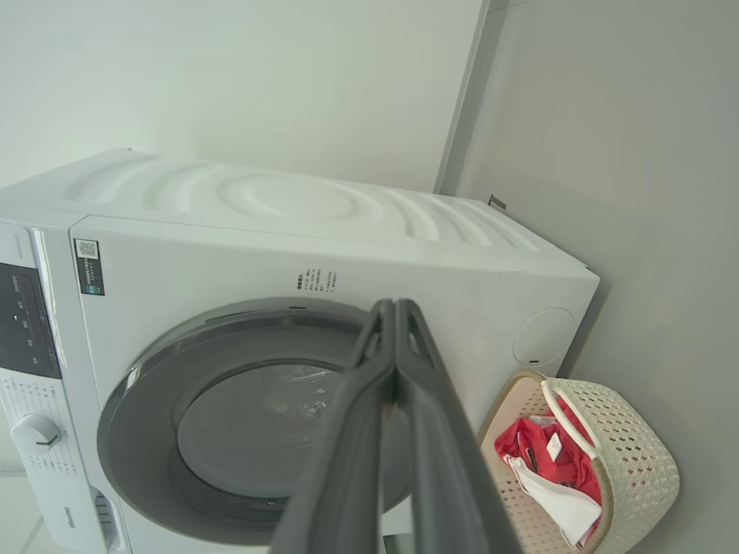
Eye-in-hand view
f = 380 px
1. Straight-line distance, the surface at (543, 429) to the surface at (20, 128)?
128.5 centimetres.
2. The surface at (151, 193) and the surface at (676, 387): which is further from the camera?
The surface at (151, 193).
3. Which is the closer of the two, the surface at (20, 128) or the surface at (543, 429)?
The surface at (543, 429).
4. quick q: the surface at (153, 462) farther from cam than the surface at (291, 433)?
No.
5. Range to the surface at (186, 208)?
52.3 centimetres.
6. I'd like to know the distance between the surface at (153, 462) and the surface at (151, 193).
38.9 centimetres.
